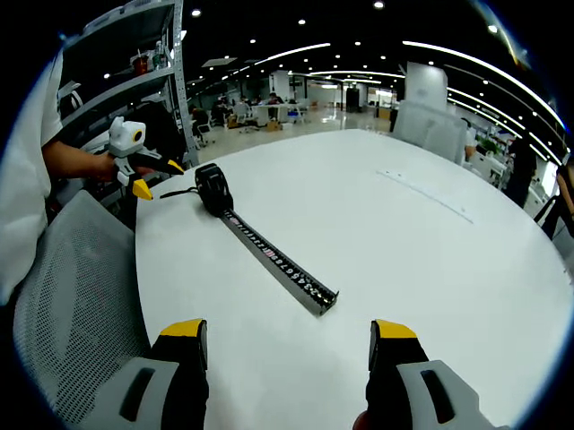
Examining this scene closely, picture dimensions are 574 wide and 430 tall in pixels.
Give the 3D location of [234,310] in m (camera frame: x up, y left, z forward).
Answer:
(-0.091, 0.060, 0.184)

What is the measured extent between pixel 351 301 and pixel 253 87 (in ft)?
21.966

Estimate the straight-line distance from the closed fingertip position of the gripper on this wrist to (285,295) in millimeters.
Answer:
74

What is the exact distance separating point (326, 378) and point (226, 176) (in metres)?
0.494

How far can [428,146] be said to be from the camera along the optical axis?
0.796 metres

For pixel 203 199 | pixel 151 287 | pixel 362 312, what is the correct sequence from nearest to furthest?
pixel 362 312
pixel 151 287
pixel 203 199

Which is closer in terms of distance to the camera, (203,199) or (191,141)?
(203,199)

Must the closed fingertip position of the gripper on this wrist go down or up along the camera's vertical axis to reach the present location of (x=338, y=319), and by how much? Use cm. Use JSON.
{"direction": "down", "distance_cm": 3.1}

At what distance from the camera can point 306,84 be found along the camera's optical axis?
485.4cm

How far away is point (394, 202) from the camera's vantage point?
32.5cm

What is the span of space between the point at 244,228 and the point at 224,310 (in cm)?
14.2

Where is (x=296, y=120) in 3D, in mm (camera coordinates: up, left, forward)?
(2798, -159, 4474)

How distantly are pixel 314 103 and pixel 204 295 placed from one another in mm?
6225

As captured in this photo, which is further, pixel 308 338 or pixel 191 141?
pixel 191 141

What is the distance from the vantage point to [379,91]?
432.5 cm

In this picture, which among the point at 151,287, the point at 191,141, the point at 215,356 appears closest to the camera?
the point at 215,356

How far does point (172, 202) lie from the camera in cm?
40.0

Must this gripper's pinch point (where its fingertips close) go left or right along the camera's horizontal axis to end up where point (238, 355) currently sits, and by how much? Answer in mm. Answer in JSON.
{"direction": "left", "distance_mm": 53}

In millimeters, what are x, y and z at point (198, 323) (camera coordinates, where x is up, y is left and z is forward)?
(-55, 51, 87)

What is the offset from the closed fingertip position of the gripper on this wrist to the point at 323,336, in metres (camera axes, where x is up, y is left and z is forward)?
(-0.043, -0.027, 0.031)

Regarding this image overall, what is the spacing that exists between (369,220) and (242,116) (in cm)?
551.6

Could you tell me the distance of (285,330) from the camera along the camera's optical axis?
0.164 m

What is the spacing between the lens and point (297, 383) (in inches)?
4.80

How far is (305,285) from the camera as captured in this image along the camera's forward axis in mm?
203

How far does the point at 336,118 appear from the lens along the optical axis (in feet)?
14.868

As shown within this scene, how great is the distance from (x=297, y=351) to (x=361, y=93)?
22.123ft

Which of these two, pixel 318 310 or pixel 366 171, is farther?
pixel 366 171
